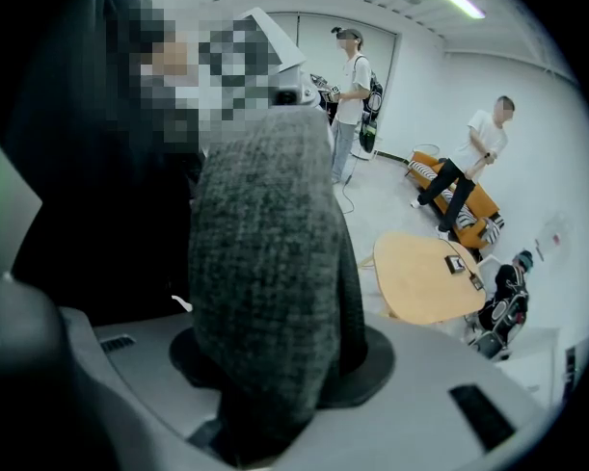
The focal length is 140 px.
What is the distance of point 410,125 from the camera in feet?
6.378

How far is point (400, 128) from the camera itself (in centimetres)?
205.1

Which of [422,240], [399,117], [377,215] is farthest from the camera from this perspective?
[399,117]

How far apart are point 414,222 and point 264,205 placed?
79.26 inches

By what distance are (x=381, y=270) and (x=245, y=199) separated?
2.233ft

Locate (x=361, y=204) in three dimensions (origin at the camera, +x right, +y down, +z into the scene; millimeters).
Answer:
(761, -349, 1565)

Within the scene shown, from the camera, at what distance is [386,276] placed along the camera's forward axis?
0.564 m

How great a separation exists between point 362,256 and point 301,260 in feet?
4.183

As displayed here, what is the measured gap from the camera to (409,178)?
6.912ft

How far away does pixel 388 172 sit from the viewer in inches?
83.05

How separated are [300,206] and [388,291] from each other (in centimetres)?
65.4

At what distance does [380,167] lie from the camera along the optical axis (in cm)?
220.2

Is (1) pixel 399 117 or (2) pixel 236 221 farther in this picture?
(1) pixel 399 117

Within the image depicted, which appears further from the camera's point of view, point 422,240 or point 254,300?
point 422,240

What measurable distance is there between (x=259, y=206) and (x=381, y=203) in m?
1.920

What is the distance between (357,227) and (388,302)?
3.145ft

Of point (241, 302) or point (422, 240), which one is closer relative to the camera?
point (241, 302)

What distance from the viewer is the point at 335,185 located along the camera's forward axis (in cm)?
175.1

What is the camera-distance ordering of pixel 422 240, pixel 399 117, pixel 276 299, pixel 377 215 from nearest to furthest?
1. pixel 276 299
2. pixel 422 240
3. pixel 377 215
4. pixel 399 117

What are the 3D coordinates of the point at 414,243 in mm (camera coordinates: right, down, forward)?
(679, 48, 692)

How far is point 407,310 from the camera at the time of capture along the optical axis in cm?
48.0

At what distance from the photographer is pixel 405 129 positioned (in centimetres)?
203.0

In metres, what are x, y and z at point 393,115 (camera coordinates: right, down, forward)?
(1.874, -2.221, 1.927)
